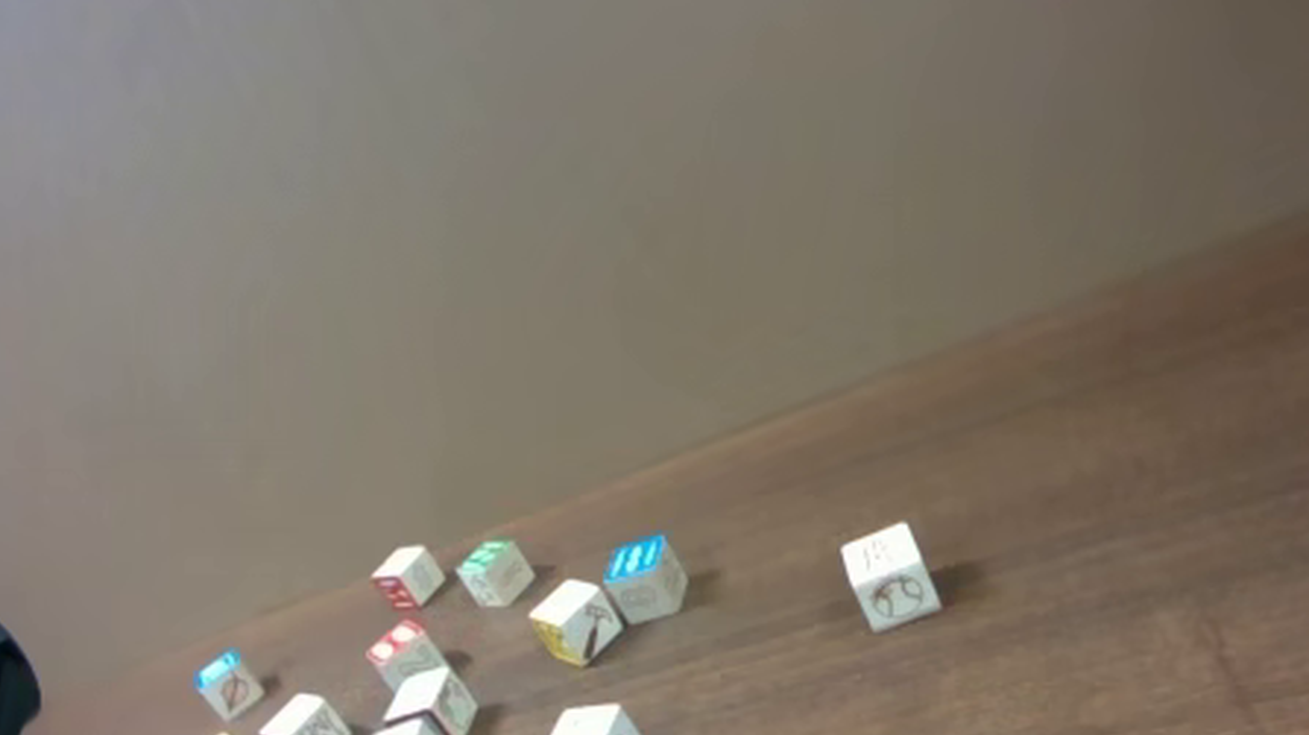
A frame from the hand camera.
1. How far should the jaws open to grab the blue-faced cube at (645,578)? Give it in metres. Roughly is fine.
0.04 m
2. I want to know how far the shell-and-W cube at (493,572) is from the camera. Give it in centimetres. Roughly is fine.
57 cm
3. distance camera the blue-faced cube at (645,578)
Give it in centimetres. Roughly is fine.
47 cm
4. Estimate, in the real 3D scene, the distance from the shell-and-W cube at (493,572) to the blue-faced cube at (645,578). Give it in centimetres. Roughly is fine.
13 cm
